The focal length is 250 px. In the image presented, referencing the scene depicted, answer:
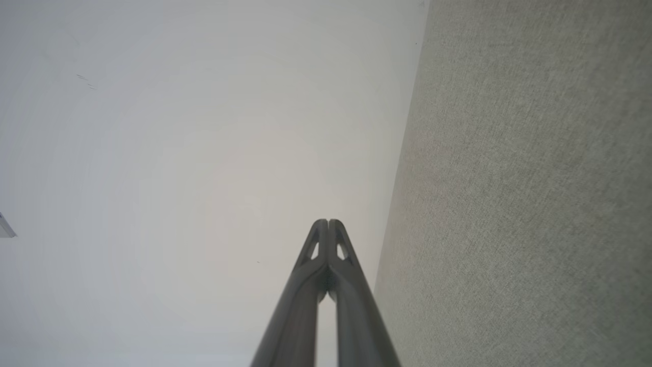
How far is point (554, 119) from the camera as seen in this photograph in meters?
0.130

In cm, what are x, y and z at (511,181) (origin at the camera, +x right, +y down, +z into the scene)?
(12.1, -0.2, 16.0)

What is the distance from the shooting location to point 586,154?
11.4 centimetres

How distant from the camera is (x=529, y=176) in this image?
0.146m

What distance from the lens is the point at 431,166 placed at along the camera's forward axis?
277 mm

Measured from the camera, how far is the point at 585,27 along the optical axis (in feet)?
0.371

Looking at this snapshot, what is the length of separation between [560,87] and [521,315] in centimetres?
13.5

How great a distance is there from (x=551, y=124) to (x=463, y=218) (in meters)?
0.100

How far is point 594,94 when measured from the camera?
11.0 centimetres

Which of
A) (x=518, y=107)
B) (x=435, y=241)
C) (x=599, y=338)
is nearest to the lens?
(x=599, y=338)

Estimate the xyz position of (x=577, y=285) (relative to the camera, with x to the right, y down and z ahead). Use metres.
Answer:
(0.124, 0.050, 0.117)

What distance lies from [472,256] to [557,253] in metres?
0.073

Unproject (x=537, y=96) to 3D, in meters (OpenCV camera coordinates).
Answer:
(0.123, -0.052, 0.141)

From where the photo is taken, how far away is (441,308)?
24.8 centimetres

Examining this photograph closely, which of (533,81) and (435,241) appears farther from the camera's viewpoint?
(435,241)

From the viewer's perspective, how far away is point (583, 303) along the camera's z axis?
11.4 cm

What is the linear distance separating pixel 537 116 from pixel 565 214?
5.7cm

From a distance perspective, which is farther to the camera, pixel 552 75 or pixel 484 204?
pixel 484 204

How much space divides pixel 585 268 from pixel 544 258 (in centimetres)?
2.2

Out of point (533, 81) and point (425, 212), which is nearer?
point (533, 81)

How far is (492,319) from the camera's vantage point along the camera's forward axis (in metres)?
0.176

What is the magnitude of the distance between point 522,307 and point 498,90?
143 millimetres

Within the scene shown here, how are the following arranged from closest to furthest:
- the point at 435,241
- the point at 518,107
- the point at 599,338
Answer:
the point at 599,338 < the point at 518,107 < the point at 435,241
